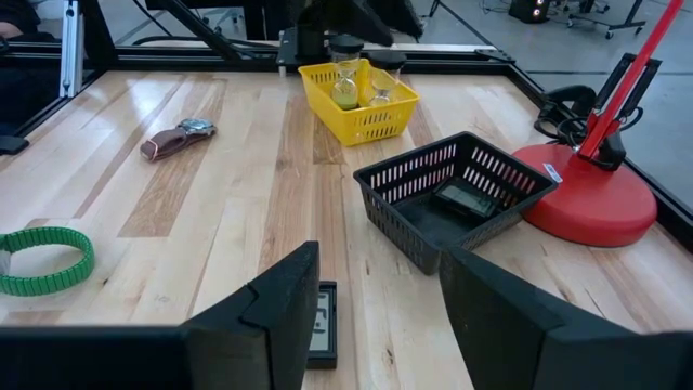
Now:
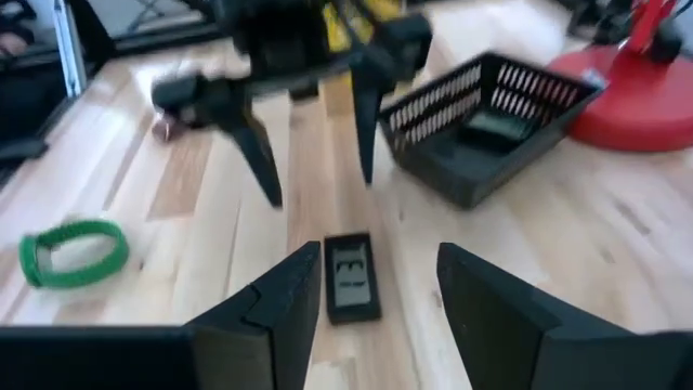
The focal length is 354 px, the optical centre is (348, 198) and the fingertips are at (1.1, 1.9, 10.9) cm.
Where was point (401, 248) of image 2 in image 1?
[363, 302]
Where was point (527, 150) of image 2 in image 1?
[490, 227]
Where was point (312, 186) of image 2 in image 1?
[288, 229]
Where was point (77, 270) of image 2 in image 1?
[35, 277]
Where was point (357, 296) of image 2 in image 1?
[317, 342]
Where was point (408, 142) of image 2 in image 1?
[384, 201]
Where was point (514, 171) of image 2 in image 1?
[476, 245]
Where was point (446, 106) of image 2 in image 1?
[422, 175]
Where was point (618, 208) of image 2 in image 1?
[561, 290]
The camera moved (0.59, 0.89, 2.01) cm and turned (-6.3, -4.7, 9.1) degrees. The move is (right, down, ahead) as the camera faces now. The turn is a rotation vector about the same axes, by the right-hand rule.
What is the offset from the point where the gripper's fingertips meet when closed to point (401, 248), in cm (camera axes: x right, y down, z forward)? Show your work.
Match in image 1: (363, 302)
Lens distortion: small
Without the rotation = (363, 302) rotated by (6.3, 4.7, -9.1) degrees = (404, 256)
Shift in y = 256 − 248 = 8 px, too small to triangulate
Depth ≈ 26.4 cm
Right of the camera = (x − centre x) × depth / focal length = (401 − 348) × 26.4 / 354 = 4.0 cm
Down from the camera = (y − centre y) × depth / focal length = (248 − 198) × 26.4 / 354 = 3.7 cm
From the fingertips = (right, down, depth) − fingertips = (4.0, 3.7, 26.4) − (1.1, 1.9, 10.9) = (2.9, 1.8, 15.5) cm
Between the fingers? no
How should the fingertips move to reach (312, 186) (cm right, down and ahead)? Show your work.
Match in image 1: (288, 229)
Lens distortion: small, but the point shifts too little to triangulate reliably
Depth ≈ 32.2 cm
Right of the camera = (x − centre x) × depth / focal length = (312 − 348) × 32.2 / 354 = -3.3 cm
Down from the camera = (y − centre y) × depth / focal length = (186 − 198) × 32.2 / 354 = -1.1 cm
From the fingertips = (right, down, depth) − fingertips = (-3.3, -1.1, 32.2) − (1.1, 1.9, 10.9) = (-4.4, -3.0, 21.3) cm
Between the fingers? no
